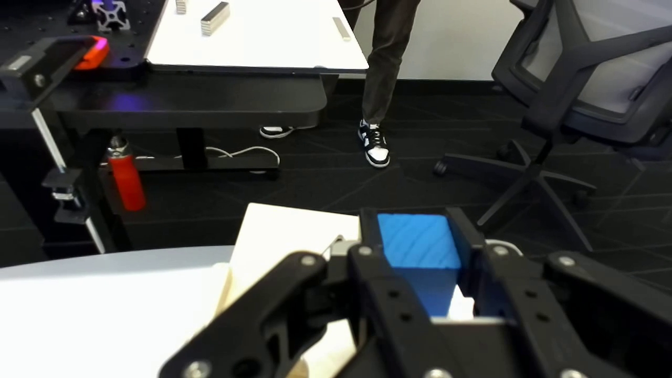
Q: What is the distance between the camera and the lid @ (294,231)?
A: Approximately 244 millimetres.
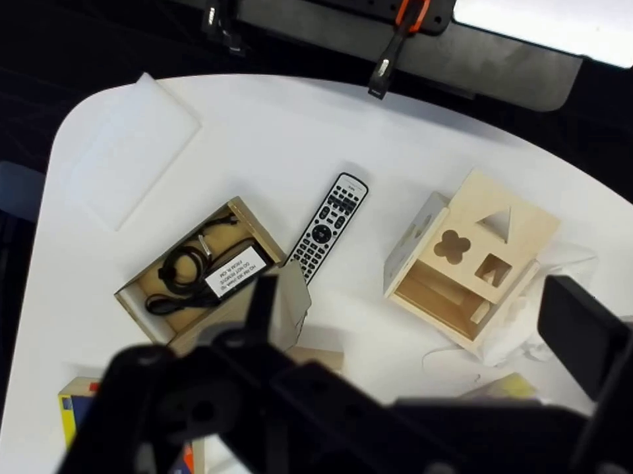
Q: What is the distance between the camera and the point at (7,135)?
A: Approximately 1690 millimetres.
